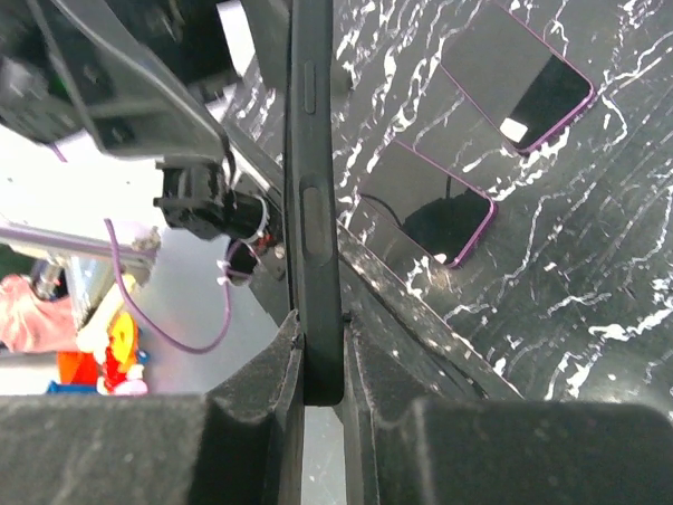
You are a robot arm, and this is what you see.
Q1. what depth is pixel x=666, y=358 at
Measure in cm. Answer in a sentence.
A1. The estimated depth of pixel x=666, y=358 from the camera is 27.2 cm.

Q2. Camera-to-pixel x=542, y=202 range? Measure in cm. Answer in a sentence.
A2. From where the picture was taken, pixel x=542, y=202 is about 34.5 cm away.

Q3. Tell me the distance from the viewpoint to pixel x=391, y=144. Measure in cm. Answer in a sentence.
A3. In this image, the depth of pixel x=391, y=144 is roughly 47.0 cm.

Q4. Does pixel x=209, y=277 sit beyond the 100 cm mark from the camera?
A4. No.

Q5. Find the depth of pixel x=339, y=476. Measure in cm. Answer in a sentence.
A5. In this image, the depth of pixel x=339, y=476 is roughly 42.9 cm.

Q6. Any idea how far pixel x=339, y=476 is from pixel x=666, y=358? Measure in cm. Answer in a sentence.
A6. Taking depth into account, pixel x=339, y=476 and pixel x=666, y=358 are 30.1 cm apart.

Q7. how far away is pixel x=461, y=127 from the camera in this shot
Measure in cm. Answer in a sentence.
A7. The depth of pixel x=461, y=127 is 41.3 cm.

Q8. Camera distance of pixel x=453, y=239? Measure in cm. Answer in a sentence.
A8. The depth of pixel x=453, y=239 is 39.3 cm.

